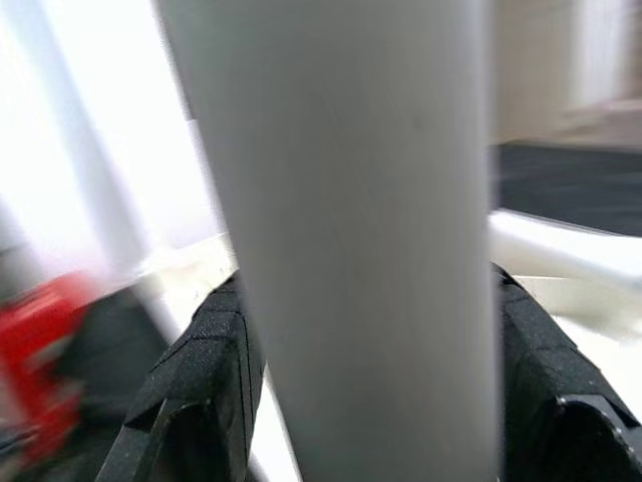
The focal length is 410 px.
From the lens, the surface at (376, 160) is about 4 cm away.
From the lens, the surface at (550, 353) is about 6 cm away.
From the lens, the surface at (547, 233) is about 33 cm away.
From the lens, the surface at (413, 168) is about 5 cm away.
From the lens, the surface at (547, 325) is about 7 cm away.
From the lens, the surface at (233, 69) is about 4 cm away.
